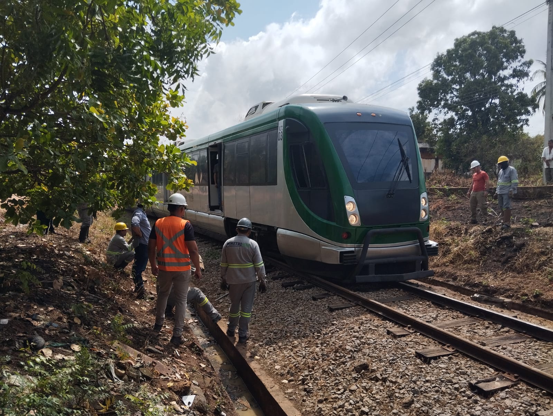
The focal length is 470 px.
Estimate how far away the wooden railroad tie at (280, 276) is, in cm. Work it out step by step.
Opposite edges: (271, 278), (289, 274)
Actual size ~ 36.6 cm
Size in the image = sqrt((289 - 271)**2 + (278 - 274)**2) = 18 px
Distance from the camera = focal length * actual size / size in the image = 470 * 36.6 / 18 = 955.7 cm
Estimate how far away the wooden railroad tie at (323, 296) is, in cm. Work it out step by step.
Opposite edges: (311, 298), (332, 293)
Actual size ~ 32.8 cm
Size in the image = sqrt((332 - 311)**2 + (298 - 293)**2) = 22 px
Distance from the camera = focal length * actual size / size in the image = 470 * 32.8 / 22 = 700.7 cm
